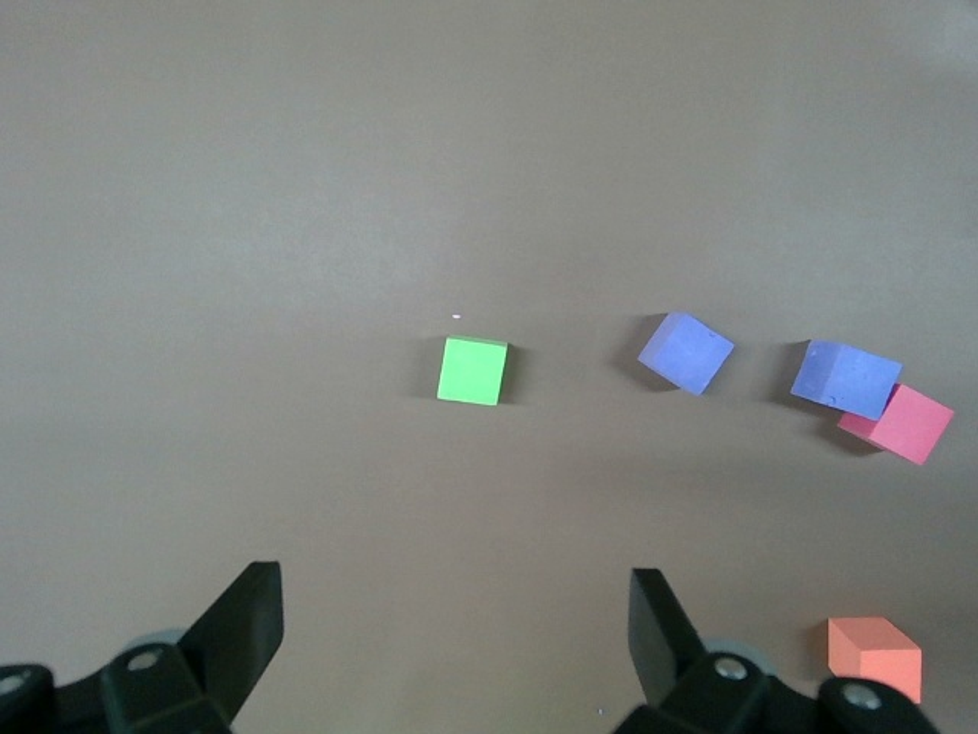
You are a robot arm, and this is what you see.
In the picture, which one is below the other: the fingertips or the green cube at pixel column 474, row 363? the fingertips
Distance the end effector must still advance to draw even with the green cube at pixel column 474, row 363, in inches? 16.5 inches
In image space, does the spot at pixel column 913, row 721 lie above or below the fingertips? below
